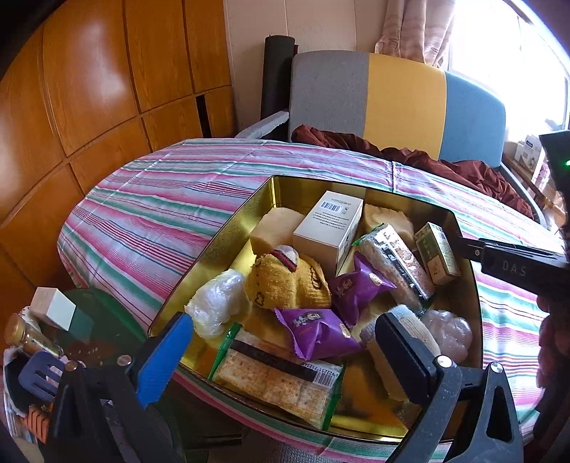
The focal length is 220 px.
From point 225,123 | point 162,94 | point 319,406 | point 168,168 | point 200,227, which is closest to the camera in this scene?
point 319,406

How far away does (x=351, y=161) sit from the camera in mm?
451

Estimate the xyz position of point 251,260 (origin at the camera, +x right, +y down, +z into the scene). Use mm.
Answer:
(-39, 14, 270)

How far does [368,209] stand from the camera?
0.273 meters

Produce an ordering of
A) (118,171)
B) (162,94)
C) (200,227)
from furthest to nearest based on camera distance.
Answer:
(162,94) > (118,171) > (200,227)

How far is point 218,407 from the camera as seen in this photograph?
0.157 metres

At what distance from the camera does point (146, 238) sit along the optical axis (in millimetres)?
321

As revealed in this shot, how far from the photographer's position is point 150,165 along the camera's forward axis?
583 mm

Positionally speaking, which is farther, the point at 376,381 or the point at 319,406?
the point at 376,381

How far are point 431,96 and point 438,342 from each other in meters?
1.042

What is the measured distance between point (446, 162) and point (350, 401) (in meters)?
0.763

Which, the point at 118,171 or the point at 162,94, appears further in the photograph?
the point at 162,94

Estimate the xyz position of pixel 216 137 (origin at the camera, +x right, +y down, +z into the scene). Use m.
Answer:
(-0.408, -0.682, 1.167)

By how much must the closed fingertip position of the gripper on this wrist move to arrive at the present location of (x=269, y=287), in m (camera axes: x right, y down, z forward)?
(-0.012, -0.002, 0.052)

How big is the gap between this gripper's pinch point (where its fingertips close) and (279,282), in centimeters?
5.3

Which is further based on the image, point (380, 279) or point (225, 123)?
point (225, 123)

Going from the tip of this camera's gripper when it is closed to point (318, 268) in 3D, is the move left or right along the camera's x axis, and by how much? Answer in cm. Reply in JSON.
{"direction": "right", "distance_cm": 3.4}

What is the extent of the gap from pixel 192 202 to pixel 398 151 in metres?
0.507

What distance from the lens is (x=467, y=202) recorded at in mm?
349

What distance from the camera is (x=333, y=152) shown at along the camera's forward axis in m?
0.489

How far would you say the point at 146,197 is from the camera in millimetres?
422

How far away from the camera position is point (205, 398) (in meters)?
0.163

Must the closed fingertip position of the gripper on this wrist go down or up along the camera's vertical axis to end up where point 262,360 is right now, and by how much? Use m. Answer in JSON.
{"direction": "down", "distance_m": 0.053}

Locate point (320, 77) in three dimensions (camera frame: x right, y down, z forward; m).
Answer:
(0.176, -0.819, 0.796)

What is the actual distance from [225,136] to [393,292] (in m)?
1.396

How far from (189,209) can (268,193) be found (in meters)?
0.158

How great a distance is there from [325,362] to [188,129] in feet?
4.025
